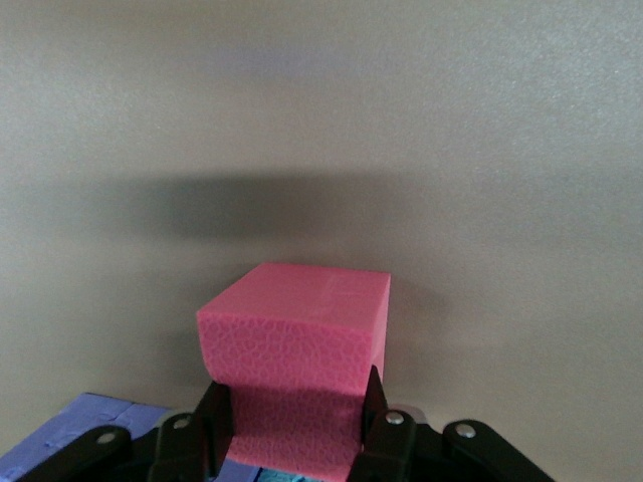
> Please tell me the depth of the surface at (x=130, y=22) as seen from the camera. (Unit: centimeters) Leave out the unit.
17.2
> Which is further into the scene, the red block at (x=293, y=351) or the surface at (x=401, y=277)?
surface at (x=401, y=277)
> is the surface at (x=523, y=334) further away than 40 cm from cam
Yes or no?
No
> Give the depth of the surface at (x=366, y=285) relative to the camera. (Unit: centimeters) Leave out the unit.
15.6
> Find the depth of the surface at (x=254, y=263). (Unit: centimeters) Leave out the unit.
18.7
